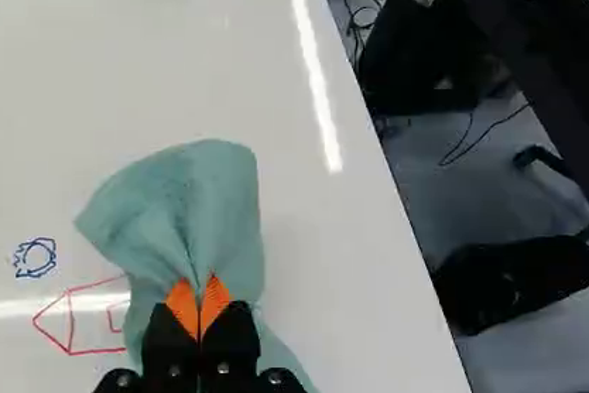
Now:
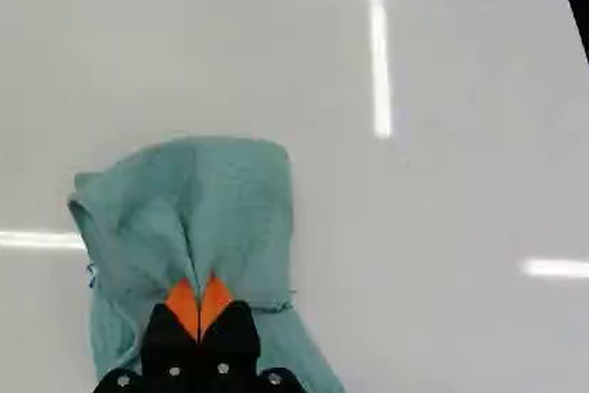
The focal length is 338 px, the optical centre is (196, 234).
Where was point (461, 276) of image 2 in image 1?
[276, 241]
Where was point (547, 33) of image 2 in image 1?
[332, 76]
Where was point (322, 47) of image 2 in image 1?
[176, 104]
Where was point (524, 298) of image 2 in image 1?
[323, 251]
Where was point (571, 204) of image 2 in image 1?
[353, 185]
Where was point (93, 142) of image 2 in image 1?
[18, 181]
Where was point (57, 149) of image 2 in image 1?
out of view
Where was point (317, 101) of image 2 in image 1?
[173, 138]
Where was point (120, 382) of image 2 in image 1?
on the gripper
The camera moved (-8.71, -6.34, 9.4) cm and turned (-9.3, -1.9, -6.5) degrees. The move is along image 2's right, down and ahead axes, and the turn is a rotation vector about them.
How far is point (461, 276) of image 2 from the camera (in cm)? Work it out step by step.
In image 1: (276, 241)
Lens distortion: small
With the camera's turn undone = (276, 241) rotated by (9.3, 1.9, 6.5) degrees = (290, 196)
Shift in x = 290 - 461 = -171 px
Pixels from centre = 290 - 196 = 94 px
Depth = (focal length · move right - pixels from centre · move ahead) / shift = (338 · (-8.71) - 94 · 9.4) / (-171) = (-2943.98 - 883.6) / (-171) = -3827.58 / (-171) = 22.4 cm
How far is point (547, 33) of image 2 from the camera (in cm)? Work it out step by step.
In image 1: (332, 76)
Lens distortion: too large to triangulate
Estimated depth ≈ 26.1 cm
